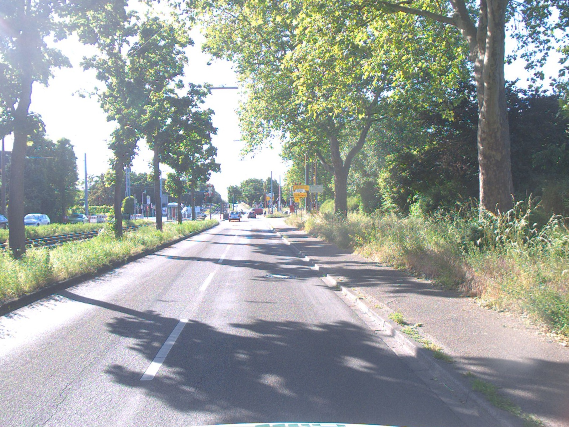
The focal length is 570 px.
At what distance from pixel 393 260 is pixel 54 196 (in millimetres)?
65895

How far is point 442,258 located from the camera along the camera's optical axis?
448 inches

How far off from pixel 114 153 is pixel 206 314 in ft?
50.2

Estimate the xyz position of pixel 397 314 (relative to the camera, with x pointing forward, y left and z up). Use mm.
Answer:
(7776, -1522, -1295)

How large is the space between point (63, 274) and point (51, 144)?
68.2 m

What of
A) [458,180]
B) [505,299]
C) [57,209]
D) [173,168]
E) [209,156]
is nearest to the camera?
[505,299]

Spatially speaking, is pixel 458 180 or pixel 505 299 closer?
pixel 505 299

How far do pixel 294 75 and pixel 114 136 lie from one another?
28.1ft

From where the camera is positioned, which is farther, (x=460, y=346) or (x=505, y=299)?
(x=505, y=299)

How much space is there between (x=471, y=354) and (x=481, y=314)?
1.97m

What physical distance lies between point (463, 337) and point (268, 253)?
14.2m

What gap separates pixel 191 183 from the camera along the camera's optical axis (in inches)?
2072

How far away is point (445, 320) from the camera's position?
758cm

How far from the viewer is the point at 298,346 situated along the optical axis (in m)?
6.57

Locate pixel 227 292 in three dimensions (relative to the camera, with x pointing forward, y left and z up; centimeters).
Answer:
(1059, 106, -139)

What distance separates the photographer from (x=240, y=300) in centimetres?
964

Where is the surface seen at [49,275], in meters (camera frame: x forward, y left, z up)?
(10.93, 4.51, -1.13)

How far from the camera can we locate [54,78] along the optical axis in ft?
48.4

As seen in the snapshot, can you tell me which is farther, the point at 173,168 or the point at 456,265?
the point at 173,168

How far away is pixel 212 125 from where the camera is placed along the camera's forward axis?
33561 millimetres

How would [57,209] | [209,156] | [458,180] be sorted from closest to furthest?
[458,180], [209,156], [57,209]

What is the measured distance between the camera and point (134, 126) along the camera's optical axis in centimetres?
2095

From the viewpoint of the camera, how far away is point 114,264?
15422 mm
